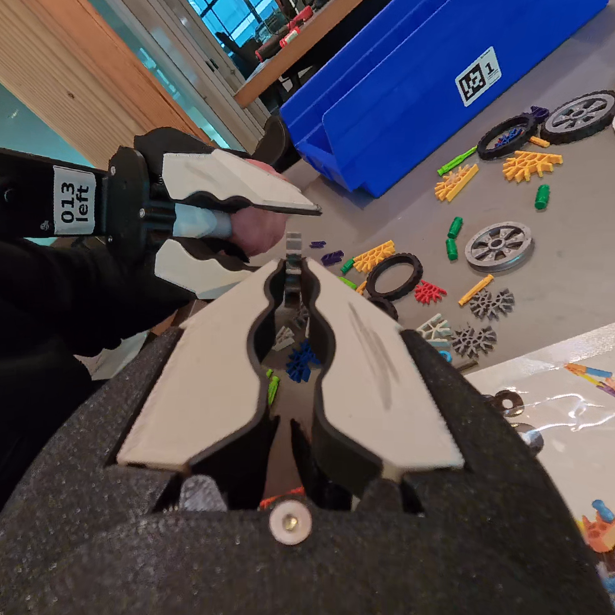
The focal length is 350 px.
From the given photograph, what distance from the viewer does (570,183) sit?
0.744 ft

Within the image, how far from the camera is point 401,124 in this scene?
12.81 inches

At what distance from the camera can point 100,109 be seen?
0.644 metres

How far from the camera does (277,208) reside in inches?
6.05

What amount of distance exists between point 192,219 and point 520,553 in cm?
21.2

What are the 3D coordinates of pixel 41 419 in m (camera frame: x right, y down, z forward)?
(-0.198, 0.082, 0.255)

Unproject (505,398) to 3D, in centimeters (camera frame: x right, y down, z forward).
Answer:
(8.9, 4.1, 16.3)

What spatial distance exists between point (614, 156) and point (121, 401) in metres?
0.292

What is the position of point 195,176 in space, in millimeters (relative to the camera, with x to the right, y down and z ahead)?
(-58, -68, 177)

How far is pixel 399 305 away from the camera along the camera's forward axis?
252 millimetres

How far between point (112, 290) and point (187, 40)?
5.604m

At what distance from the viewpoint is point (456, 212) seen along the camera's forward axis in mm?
277

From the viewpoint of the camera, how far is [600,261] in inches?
7.26

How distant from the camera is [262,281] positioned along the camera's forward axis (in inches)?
4.59

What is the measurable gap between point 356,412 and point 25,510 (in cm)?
5.9

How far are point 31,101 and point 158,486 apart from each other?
2.882ft

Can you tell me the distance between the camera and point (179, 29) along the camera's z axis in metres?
4.436

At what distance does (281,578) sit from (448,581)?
0.022m
